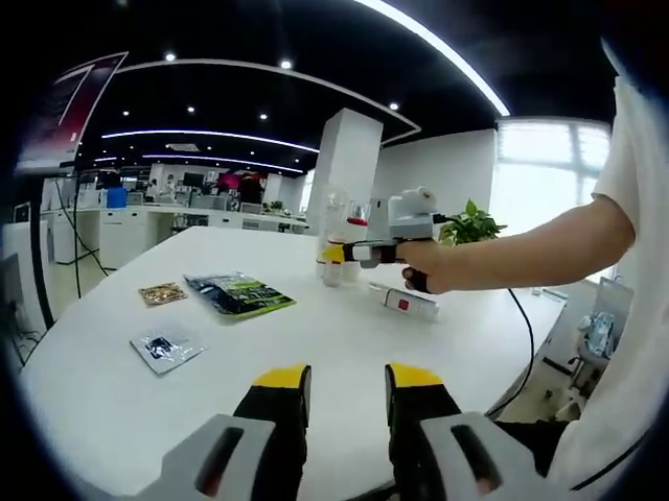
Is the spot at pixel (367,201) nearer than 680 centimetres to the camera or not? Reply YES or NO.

YES.

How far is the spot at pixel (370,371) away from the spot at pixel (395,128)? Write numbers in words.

Three hundred eighty-nine centimetres.

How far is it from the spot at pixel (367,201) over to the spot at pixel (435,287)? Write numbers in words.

Two hundred ninety-seven centimetres.

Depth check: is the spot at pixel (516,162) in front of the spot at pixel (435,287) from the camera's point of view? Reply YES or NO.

NO.

